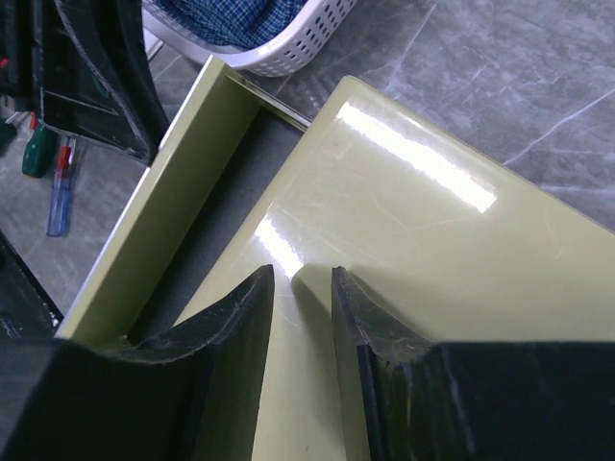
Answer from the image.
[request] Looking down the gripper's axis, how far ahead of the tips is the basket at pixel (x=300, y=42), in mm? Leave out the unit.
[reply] 225
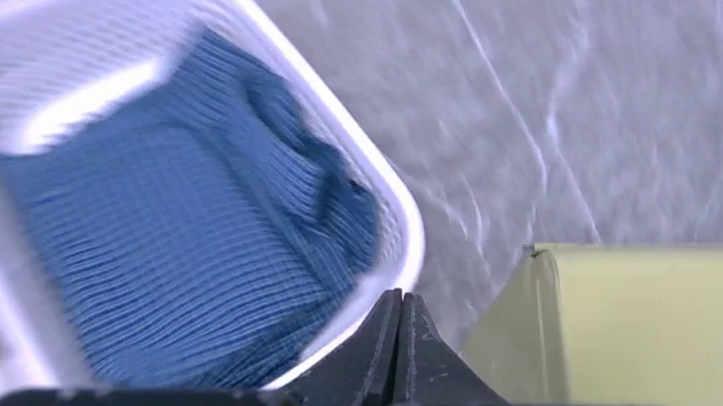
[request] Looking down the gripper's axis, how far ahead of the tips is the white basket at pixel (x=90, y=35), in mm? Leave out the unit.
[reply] 310
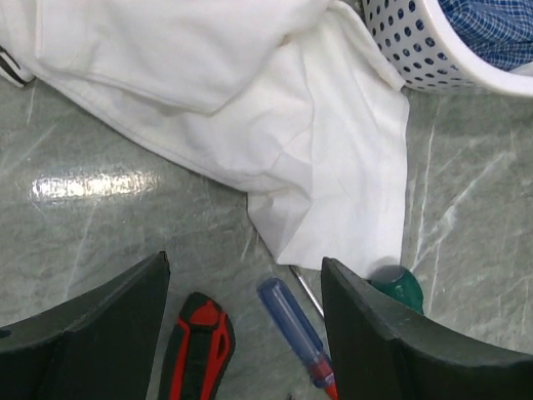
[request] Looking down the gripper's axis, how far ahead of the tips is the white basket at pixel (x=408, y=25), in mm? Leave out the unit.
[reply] 168
